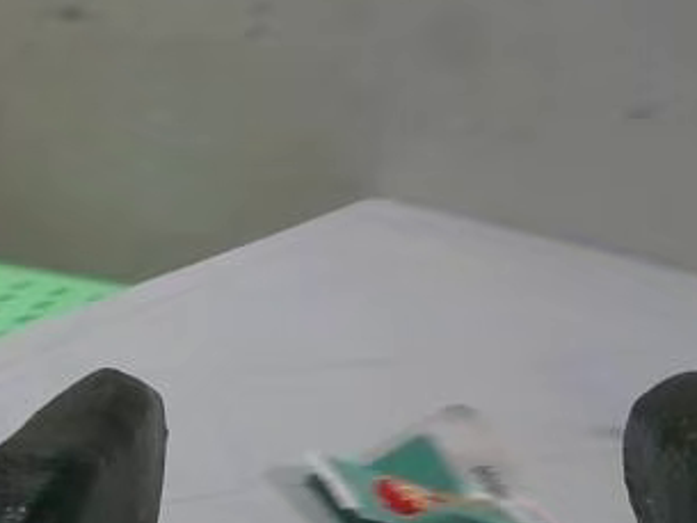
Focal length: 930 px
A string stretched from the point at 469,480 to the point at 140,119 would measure 71 centimetres.
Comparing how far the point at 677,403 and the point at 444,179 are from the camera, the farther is the point at 444,179.
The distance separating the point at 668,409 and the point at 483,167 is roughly 81 centimetres.
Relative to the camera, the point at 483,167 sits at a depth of 89 centimetres.
